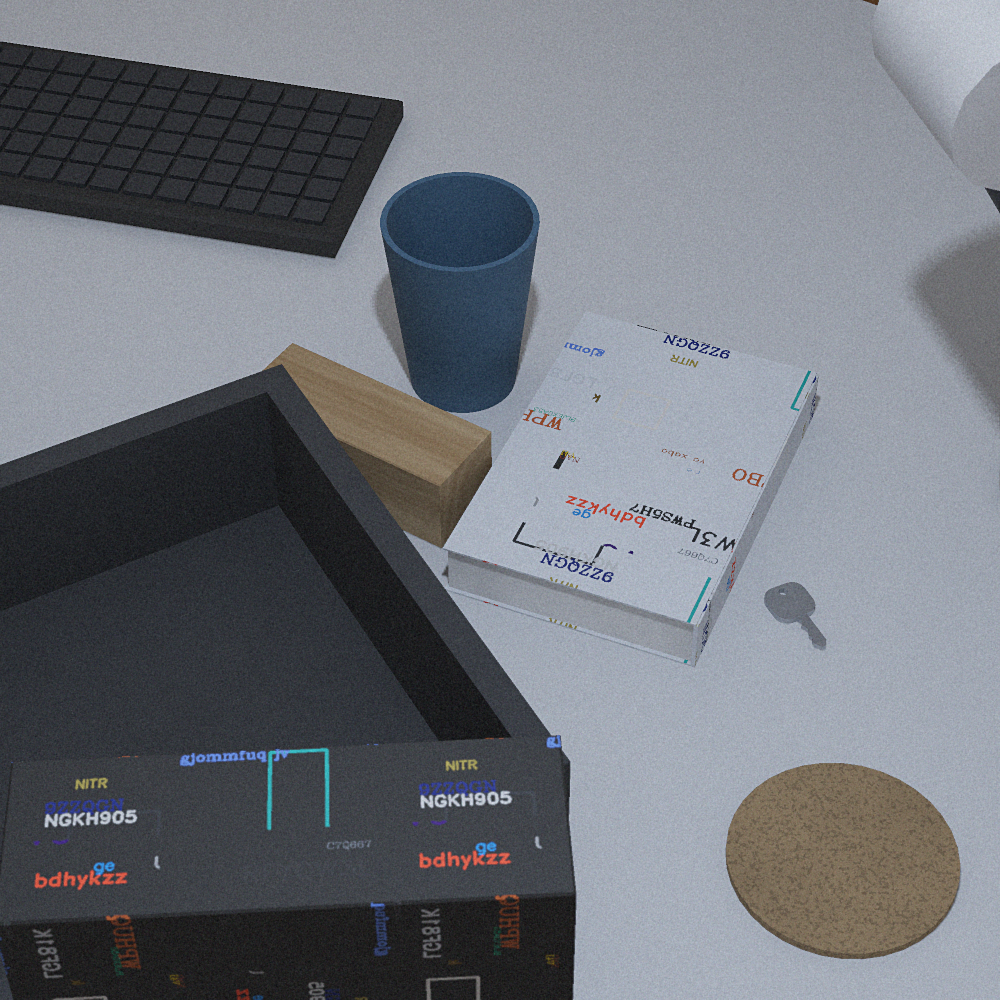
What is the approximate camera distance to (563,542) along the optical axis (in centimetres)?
101.2

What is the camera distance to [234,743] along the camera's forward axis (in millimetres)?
964

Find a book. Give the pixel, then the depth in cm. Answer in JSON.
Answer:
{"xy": [633, 487], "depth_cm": 103.7}

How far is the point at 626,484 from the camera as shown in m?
1.04

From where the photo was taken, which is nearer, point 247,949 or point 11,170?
point 247,949

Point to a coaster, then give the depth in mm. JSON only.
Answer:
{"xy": [842, 860], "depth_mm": 919}

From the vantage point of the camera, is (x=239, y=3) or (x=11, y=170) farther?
(x=239, y=3)

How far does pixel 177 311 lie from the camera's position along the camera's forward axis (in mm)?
1168

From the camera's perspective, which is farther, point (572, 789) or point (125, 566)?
point (125, 566)

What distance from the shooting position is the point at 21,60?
1297 mm

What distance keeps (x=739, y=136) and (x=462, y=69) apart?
0.17 meters

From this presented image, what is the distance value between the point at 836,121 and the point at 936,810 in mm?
485

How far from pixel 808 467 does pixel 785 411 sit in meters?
0.03

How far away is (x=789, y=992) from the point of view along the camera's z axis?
88.0cm

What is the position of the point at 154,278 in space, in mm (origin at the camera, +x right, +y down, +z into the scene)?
(-180, -116, 1186)

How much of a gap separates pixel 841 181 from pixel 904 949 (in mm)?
495

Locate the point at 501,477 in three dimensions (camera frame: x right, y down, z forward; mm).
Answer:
(1, -10, 1042)

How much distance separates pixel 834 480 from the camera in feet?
3.54

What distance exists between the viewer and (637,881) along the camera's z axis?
0.92m
